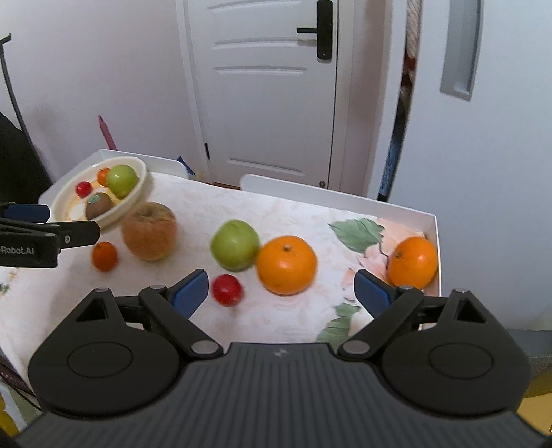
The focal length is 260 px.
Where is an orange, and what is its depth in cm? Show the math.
Location: (286, 263)
Edge pixels: (258, 275), (315, 255)
Apparent size = √((315 − 258)² + (275 − 255)²) = 60 px
Real size ≈ 5.9 cm
Distance = focal length × real size ÷ apparent size = 260 × 5.9 ÷ 60 = 25.6 cm
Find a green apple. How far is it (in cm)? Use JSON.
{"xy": [236, 243], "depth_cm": 25.6}
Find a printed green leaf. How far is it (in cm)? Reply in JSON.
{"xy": [357, 234], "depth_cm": 31.0}
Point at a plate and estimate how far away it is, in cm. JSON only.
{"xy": [68, 207], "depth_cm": 36.0}
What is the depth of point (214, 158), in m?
1.552
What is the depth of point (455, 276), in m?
0.429
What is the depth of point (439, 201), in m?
0.346
